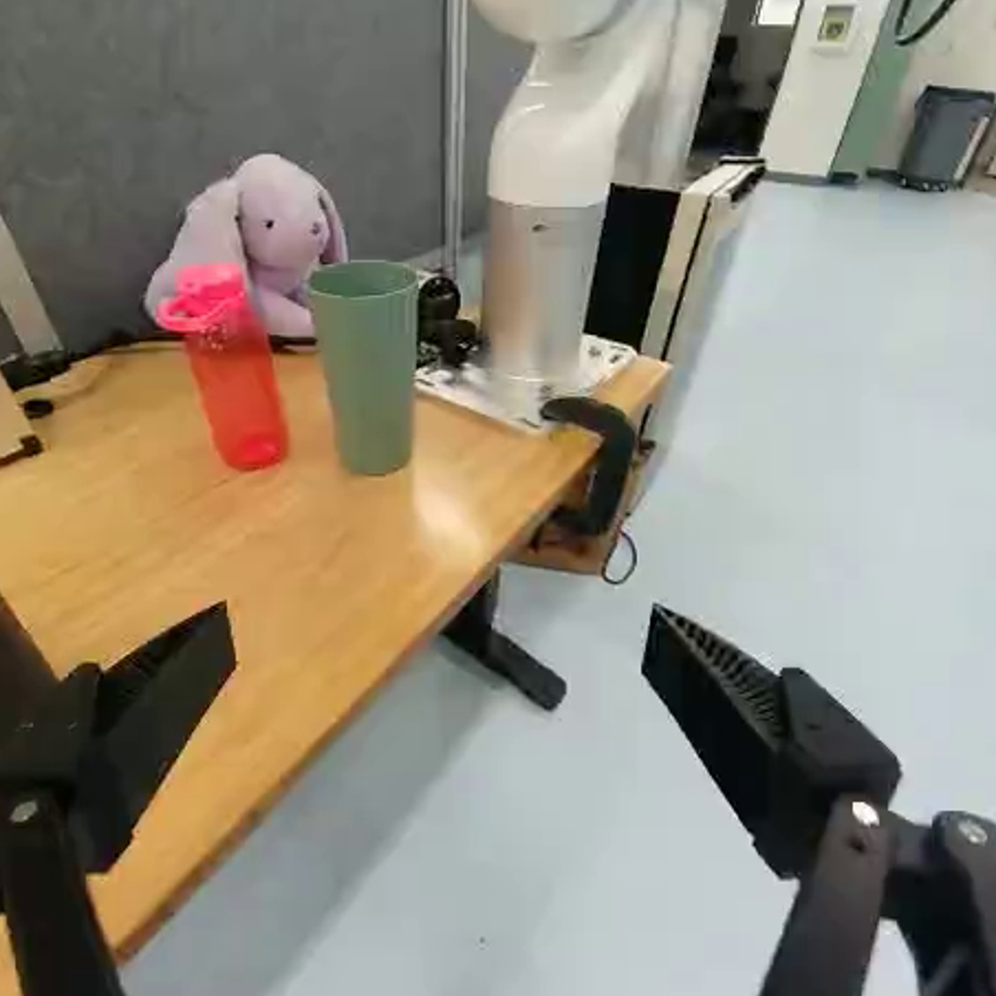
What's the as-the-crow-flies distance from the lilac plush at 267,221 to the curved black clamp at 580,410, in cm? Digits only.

39.5

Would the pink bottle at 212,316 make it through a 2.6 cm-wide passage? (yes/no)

no

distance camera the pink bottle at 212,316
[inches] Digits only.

15.0

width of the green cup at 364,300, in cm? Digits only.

6.9

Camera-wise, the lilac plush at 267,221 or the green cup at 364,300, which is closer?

green cup

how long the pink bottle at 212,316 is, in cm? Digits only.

16.9

